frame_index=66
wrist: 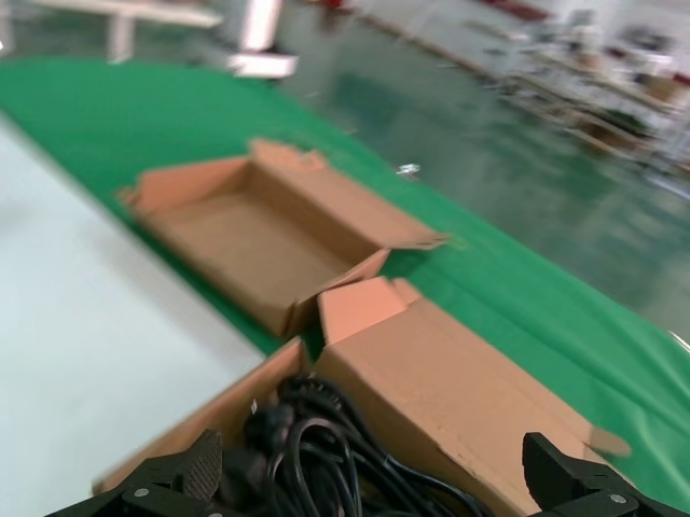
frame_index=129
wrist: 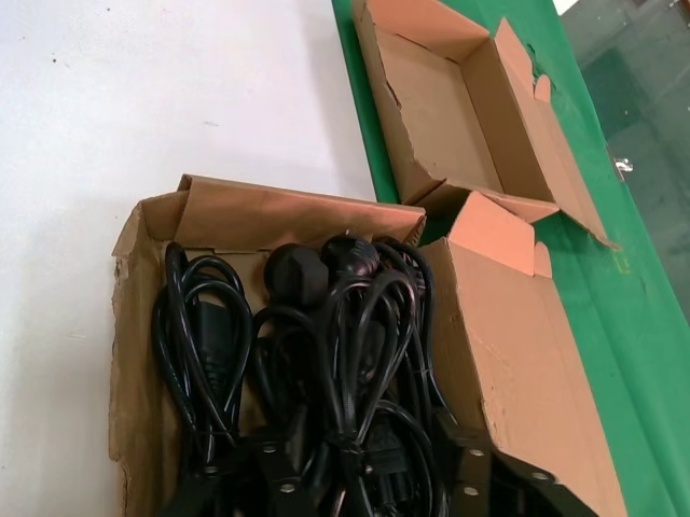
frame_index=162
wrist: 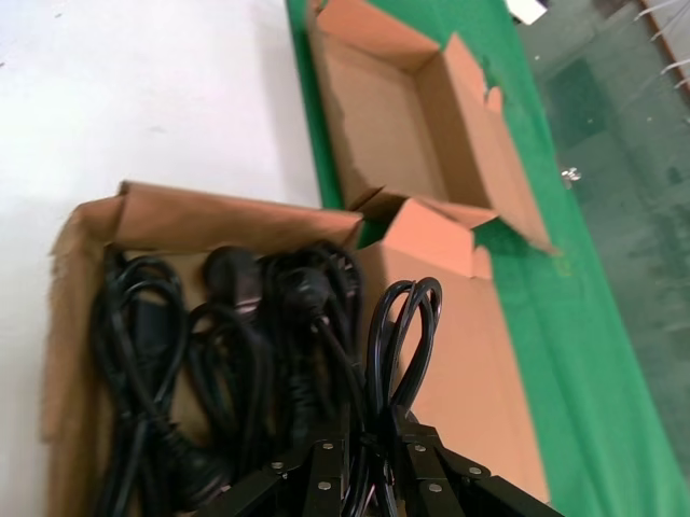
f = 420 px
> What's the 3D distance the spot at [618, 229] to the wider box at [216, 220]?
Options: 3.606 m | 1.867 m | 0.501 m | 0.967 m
3.606 m
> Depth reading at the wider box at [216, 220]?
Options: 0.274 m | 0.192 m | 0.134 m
0.274 m
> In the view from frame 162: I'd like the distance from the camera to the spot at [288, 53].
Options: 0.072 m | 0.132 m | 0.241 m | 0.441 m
0.441 m
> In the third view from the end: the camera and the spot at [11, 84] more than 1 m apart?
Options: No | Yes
No
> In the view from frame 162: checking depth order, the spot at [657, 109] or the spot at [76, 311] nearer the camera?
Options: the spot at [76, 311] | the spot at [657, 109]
the spot at [76, 311]
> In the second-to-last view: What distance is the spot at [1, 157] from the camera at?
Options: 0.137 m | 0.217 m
0.217 m
